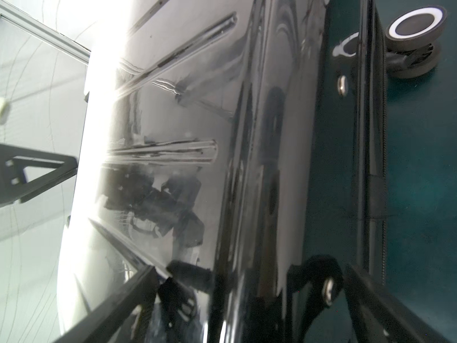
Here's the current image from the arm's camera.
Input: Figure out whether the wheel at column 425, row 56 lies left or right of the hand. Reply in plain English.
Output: The wheel at column 425, row 56? right.
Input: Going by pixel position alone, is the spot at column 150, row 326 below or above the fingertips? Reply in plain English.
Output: In the image, the spot at column 150, row 326 is below the fingertips.
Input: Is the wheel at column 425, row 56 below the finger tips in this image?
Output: No.
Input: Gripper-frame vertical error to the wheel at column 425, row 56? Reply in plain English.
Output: A correction of 99 mm up.
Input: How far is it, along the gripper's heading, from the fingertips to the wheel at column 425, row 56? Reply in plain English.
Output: 203 mm ahead.
